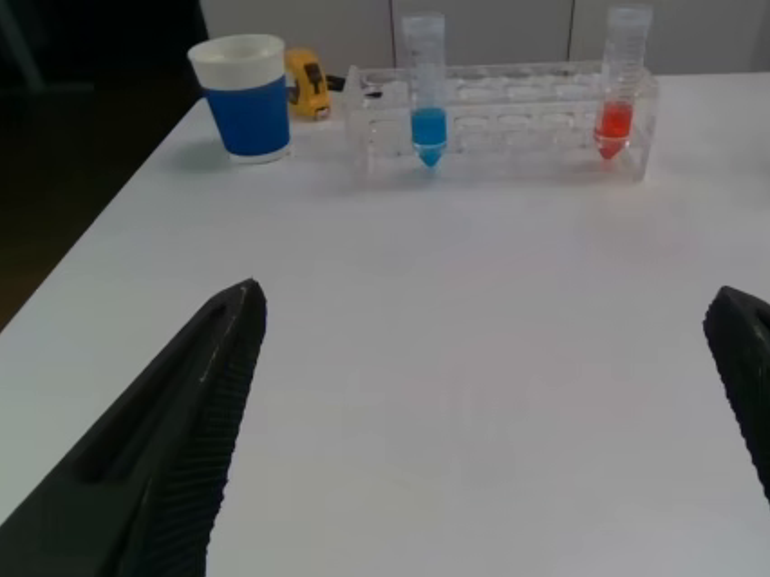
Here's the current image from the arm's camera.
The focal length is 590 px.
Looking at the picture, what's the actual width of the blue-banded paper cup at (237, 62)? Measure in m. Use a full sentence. From the image, the width of the blue-banded paper cup at (237, 62) is estimated at 0.062 metres.
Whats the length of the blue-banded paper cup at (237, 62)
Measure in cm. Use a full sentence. The estimated length of the blue-banded paper cup at (237, 62) is 10.6 centimetres.
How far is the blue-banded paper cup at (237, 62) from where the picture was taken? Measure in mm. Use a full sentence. From where the picture was taken, the blue-banded paper cup at (237, 62) is about 455 millimetres away.
